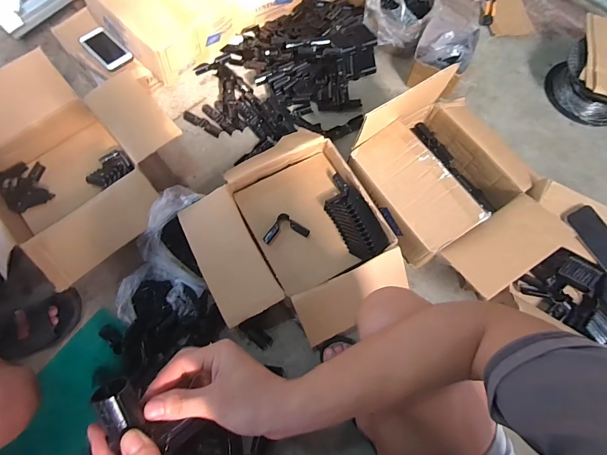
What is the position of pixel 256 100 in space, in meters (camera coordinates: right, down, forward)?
(-0.141, -0.377, 1.042)

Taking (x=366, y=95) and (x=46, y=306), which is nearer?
(x=46, y=306)

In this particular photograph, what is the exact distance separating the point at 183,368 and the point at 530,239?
2.395 feet

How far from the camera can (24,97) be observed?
2.799 feet

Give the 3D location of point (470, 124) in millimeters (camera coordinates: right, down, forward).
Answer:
(426, -265, 921)

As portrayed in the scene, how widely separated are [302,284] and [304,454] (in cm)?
35.9

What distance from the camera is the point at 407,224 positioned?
796mm

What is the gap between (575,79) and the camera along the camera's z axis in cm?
104.2

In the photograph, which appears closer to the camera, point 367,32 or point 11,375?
point 11,375

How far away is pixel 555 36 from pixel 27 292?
1.730m

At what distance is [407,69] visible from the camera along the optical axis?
1.112 m

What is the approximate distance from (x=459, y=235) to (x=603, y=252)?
330 mm

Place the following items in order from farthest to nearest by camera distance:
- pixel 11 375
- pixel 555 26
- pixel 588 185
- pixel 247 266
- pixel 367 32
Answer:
pixel 555 26, pixel 367 32, pixel 588 185, pixel 247 266, pixel 11 375

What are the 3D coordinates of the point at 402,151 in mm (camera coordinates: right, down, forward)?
(227, -176, 824)

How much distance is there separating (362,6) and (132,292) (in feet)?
3.665

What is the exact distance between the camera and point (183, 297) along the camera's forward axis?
2.662ft

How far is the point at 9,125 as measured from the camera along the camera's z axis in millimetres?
856

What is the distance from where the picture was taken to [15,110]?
2.803ft

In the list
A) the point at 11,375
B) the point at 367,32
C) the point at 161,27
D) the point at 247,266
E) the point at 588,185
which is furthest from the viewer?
the point at 367,32

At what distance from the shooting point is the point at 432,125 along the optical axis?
3.179 feet

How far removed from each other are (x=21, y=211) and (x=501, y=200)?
1211 mm

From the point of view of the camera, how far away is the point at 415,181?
0.805 metres
